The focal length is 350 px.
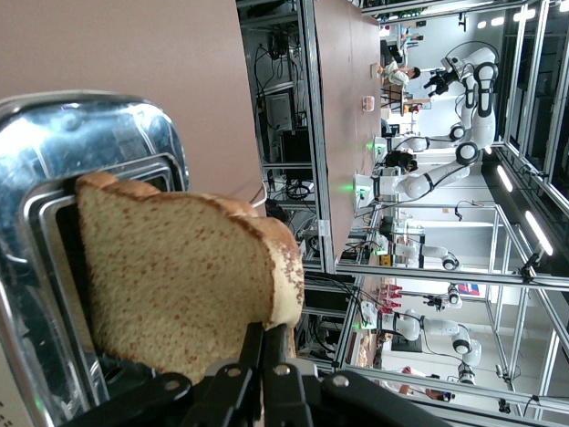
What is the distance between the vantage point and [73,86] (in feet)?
1.242

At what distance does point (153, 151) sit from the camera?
9.38 inches

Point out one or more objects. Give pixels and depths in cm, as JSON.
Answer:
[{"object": "slice", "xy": [179, 285], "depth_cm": 16.6}]

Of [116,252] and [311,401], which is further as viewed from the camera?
[116,252]

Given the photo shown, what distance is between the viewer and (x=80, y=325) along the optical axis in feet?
0.623

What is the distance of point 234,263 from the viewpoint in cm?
15.2

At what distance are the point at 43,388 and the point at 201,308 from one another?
0.091 metres

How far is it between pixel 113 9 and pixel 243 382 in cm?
47.7

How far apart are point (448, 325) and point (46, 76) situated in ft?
8.214

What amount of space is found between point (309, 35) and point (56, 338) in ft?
4.260

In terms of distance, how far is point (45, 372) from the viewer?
0.175m

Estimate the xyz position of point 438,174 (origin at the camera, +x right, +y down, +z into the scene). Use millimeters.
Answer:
(827, -208, 1881)

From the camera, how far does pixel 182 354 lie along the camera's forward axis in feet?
0.568

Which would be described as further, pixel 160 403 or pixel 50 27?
pixel 50 27

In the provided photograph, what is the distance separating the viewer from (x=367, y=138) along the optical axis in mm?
2481

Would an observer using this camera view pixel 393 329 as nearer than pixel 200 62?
No

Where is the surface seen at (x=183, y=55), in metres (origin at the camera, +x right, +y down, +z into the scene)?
(-0.158, -0.248, 0.552)

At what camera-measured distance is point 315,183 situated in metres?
1.487
